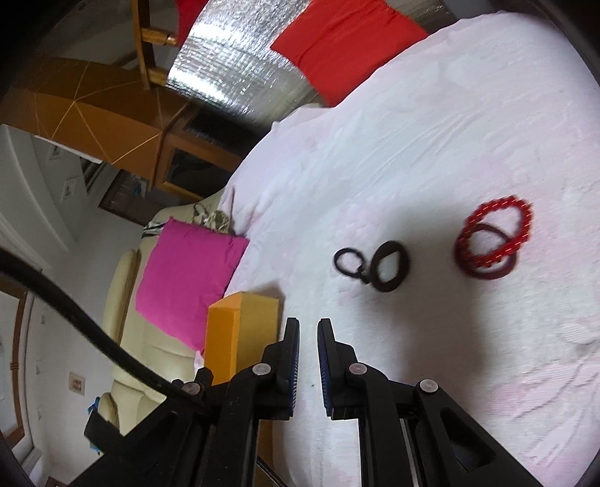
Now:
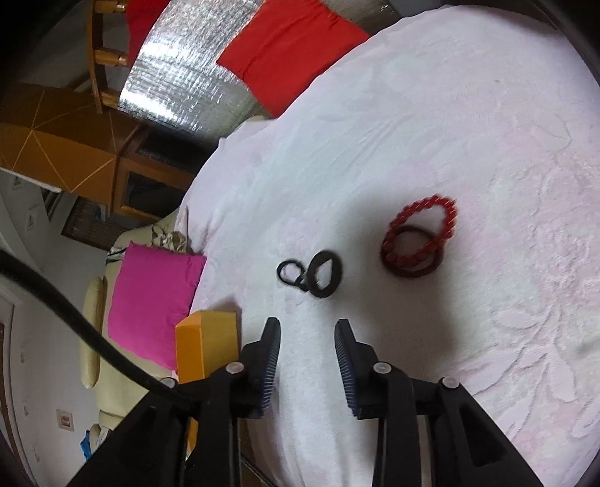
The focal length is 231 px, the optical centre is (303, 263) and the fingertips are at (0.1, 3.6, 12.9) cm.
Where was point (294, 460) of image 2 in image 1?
[318, 463]
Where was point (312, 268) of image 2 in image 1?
[376, 259]
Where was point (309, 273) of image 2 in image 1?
[372, 264]
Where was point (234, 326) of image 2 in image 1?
[275, 313]
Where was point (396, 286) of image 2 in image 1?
[467, 287]
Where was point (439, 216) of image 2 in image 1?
[516, 218]
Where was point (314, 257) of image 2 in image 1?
[379, 247]
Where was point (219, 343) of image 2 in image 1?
[257, 330]
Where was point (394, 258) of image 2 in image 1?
[469, 256]
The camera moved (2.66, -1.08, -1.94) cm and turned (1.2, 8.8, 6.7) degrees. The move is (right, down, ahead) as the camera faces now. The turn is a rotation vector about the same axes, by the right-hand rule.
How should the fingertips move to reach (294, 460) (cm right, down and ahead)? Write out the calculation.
Same point in image 1: (318, 463)
Lens distortion: too large to triangulate
Depth by eye ~ 20.3 cm
Right of the camera ~ -1.2 cm
Down from the camera ~ 23.8 cm
From the fingertips = (right, down, depth) - fingertips = (-1.2, 23.8, 20.3) - (0.1, 3.6, 12.9) = (-1.3, 20.2, 7.4) cm
Between the fingers? no
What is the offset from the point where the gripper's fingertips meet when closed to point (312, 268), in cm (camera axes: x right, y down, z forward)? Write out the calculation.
Same point in image 1: (376, 259)
Lens distortion: too large to triangulate
Depth by eye ~ 24.5 cm
Right of the camera = (x - centre x) * depth / focal length = (312 - 303) * 24.5 / 231 = 1.0 cm
Down from the camera = (y - centre y) * depth / focal length = (268 - 263) * 24.5 / 231 = 0.5 cm
From the fingertips = (right, down, depth) - fingertips = (1.0, 0.5, 24.5) - (0.1, 3.6, 12.9) = (0.9, -3.1, 11.6) cm
Between the fingers? no
